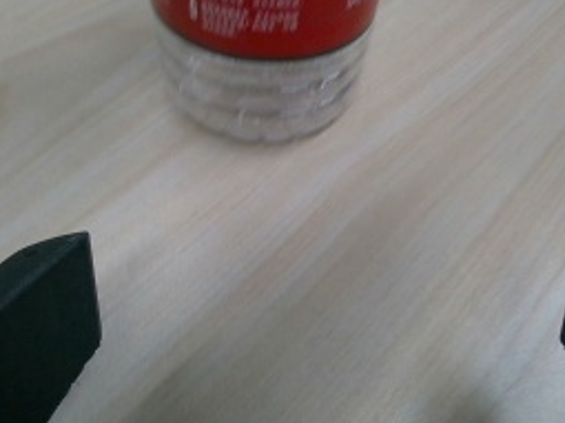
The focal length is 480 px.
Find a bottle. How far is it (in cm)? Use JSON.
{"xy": [266, 12], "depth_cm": 10.7}
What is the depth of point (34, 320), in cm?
6.7
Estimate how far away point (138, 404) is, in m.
0.111
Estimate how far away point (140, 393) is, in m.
0.112
